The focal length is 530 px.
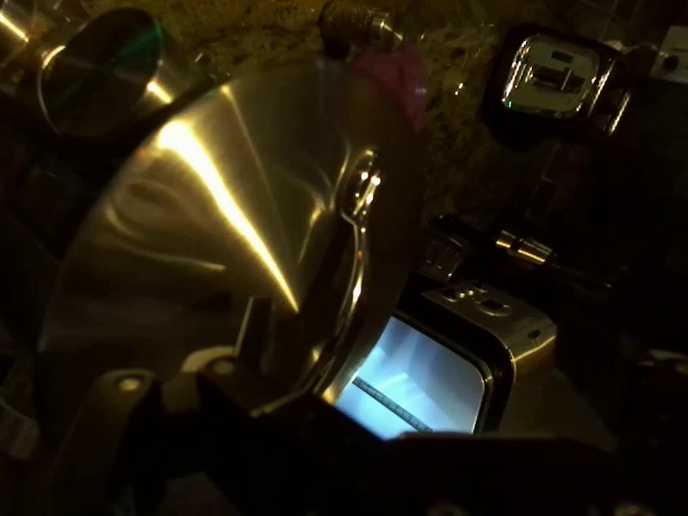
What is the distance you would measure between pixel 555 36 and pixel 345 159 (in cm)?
86.6

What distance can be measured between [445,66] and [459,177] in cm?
26.0

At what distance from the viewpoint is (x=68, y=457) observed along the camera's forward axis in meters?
0.085

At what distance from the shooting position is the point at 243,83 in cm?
15.2

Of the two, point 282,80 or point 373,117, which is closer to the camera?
point 282,80

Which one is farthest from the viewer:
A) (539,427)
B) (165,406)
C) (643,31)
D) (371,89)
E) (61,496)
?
(643,31)

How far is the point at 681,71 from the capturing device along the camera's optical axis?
121.3 cm

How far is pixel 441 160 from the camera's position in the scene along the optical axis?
3.114 feet

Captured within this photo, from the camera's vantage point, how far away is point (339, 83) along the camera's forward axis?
0.177m

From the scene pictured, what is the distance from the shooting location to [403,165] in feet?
0.710

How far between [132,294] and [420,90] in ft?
2.269

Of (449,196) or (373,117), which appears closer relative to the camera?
(373,117)

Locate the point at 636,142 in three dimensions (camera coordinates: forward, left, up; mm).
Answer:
(1273, -680, 269)

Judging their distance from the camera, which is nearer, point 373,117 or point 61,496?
point 61,496

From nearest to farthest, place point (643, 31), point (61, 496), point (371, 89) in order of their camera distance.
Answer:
point (61, 496), point (371, 89), point (643, 31)

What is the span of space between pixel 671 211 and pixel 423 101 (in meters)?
0.777

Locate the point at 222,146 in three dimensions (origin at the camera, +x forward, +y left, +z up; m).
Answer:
(0.152, 0.036, 0.033)

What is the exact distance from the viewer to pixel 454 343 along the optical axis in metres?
0.541

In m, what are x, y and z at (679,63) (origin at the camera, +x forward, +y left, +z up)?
(1.213, -0.741, 0.432)

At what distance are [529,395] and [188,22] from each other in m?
0.520

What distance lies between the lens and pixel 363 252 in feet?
0.639

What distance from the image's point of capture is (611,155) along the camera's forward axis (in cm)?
130.6

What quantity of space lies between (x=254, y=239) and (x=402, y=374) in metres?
0.438
